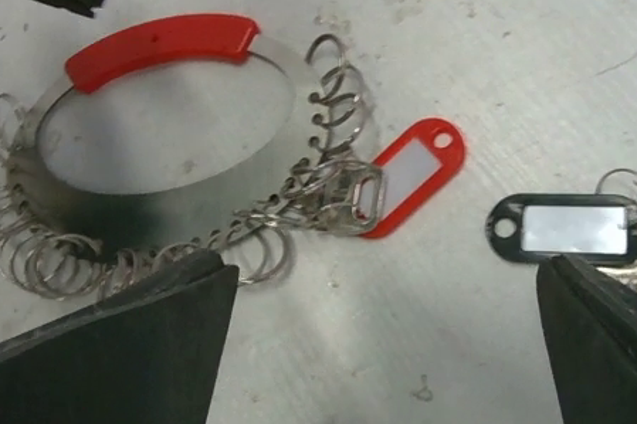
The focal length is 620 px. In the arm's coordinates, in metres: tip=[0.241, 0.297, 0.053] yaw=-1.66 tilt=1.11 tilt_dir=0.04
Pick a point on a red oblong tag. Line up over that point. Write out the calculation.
Red oblong tag: at (423, 159)
Going straight down, the gripper lands at: (423, 280)
Gap right in the image ≈ 0.000 m
Gap up in the image ≈ 0.040 m
Image right, in the arm's axes = (cos(yaw), sin(yaw)) = (cos(-1.66), sin(-1.66)) = (-0.089, -0.996)
Image up, in the arm's axes = (-sin(yaw), cos(yaw)) = (0.996, -0.089)
Move = gap right × image right + gap up × image up = 0.000 × (-0.089, -0.996) + 0.040 × (0.996, -0.089) = (0.040, -0.004) m
New position = tip + move = (0.241, 0.297) + (0.040, -0.004) = (0.281, 0.293) m
Length of the move = √(0.040² + (-0.004)²) = 0.040 m
Lined up before moving (within 0.02 m)? 0.040 ≥ 0.02, so no
